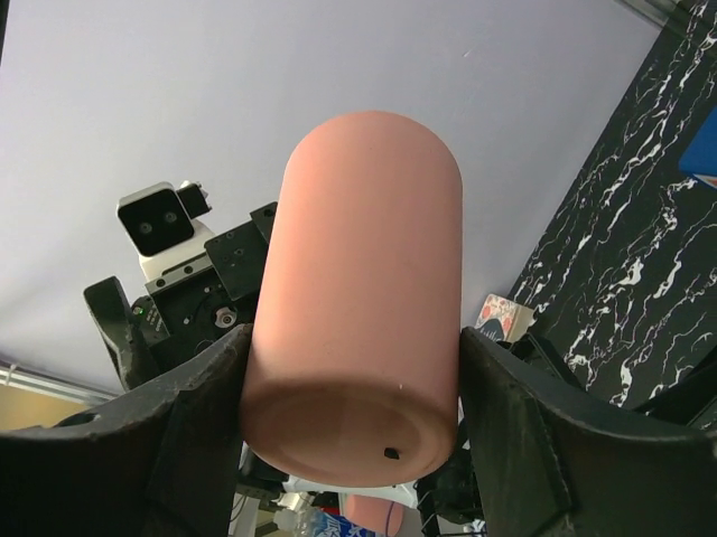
- Which is more close to camera, pixel (219, 264) or pixel (419, 34)? Reply in plain English.
- Pixel (219, 264) is closer to the camera.
- Which is more close to camera, pixel (425, 442) or pixel (424, 116)? Reply in plain English.
- Pixel (425, 442) is closer to the camera.
- Which is more close to camera, pixel (533, 244) or pixel (597, 446)? Reply in plain English.
- Pixel (597, 446) is closer to the camera.
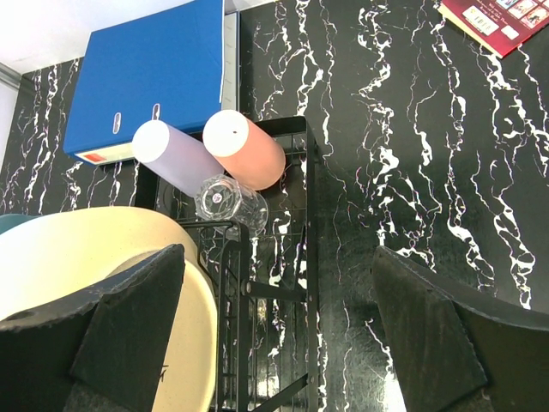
- Which is more close to camera, pixel (386, 162) or pixel (407, 357)? Reply in plain English.
- Pixel (407, 357) is closer to the camera.
- Which is more close to camera, pixel (268, 153) or pixel (332, 92)? Reply in plain English.
- Pixel (268, 153) is closer to the camera.
- Which is more close to camera, pixel (109, 114) or pixel (57, 358)? Reply in plain English.
- Pixel (57, 358) is closer to the camera.
